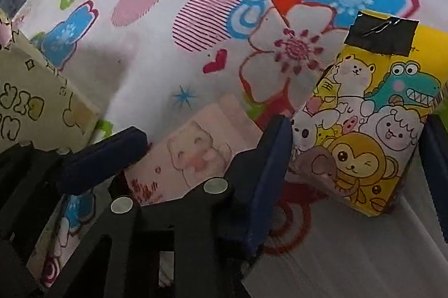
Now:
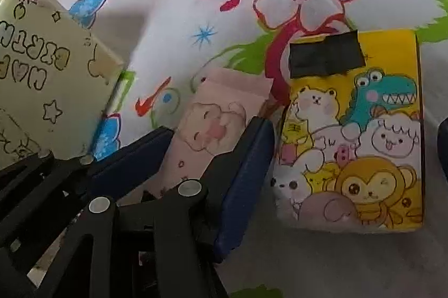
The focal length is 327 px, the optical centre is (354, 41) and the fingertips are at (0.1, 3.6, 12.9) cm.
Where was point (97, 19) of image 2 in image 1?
[77, 51]
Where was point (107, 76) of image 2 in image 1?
[83, 126]
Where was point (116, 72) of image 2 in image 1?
[92, 122]
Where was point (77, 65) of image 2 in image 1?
[52, 115]
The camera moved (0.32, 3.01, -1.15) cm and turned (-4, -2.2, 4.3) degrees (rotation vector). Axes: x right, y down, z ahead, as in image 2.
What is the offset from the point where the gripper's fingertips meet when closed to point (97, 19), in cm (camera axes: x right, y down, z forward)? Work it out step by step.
In image 1: (77, 51)
Lens distortion: too large to triangulate
Depth by eye ≈ 21.6 cm
Right of the camera ≈ -22.2 cm
Down from the camera ≈ -1.8 cm
From the fingertips = (right, down, depth) − fingertips = (-22.2, -1.8, 21.6) − (0.1, 3.6, 12.9) = (-22.3, -5.4, 8.7) cm
Would closing now pinch that exact spot? no
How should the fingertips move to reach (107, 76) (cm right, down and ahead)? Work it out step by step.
In image 1: (83, 126)
Lens distortion: too large to triangulate
Depth by eye ≈ 15.7 cm
Right of the camera ≈ -15.1 cm
Down from the camera ≈ 2.2 cm
From the fingertips = (right, down, depth) − fingertips = (-15.1, 2.2, 15.7) − (0.1, 3.6, 12.9) = (-15.2, -1.4, 2.8) cm
Would closing now pinch that exact spot? no
